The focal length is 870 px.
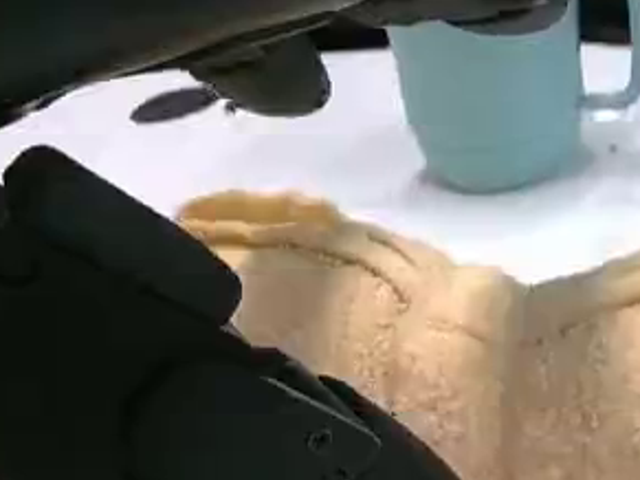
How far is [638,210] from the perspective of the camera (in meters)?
0.31

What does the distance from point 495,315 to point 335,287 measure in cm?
3.7

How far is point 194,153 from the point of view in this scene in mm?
491

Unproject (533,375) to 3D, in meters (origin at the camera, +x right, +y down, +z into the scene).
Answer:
(0.043, 0.027, 0.171)

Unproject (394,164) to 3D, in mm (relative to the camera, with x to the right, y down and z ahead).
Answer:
(36, -36, 409)

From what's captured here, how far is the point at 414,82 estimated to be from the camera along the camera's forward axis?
13.35 inches

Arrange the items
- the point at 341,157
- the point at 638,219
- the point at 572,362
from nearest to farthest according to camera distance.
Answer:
the point at 572,362 → the point at 638,219 → the point at 341,157

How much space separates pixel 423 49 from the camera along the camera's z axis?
0.33 metres

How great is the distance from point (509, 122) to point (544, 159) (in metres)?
0.03

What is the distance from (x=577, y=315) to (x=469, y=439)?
0.109 feet

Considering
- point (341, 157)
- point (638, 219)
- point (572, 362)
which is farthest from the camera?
point (341, 157)

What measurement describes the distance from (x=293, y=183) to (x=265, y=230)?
0.21 metres

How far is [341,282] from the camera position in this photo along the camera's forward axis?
196mm

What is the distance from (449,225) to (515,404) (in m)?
0.17

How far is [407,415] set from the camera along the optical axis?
18.0 cm

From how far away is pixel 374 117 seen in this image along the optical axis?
0.47 metres

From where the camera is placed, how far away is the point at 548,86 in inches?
12.94

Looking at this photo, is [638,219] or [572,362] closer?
[572,362]

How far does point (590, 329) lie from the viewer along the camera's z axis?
16.9 centimetres

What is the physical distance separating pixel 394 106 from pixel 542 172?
147 mm

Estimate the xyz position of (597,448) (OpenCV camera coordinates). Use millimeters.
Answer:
(52, 39, 161)

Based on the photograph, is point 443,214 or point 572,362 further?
point 443,214
